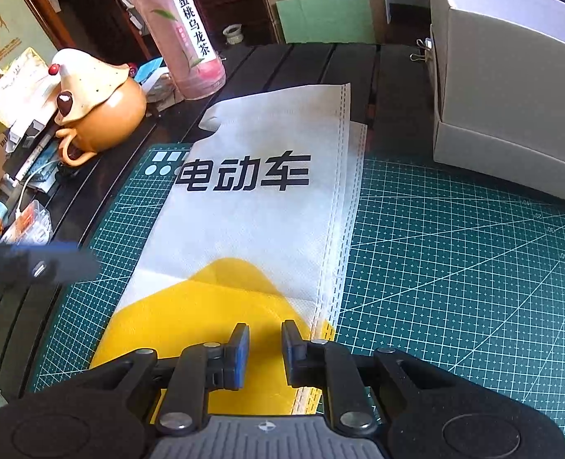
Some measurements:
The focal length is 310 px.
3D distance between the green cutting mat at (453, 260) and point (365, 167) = 9.5 centimeters
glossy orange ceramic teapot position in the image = (103, 112)
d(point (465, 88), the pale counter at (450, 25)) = not found
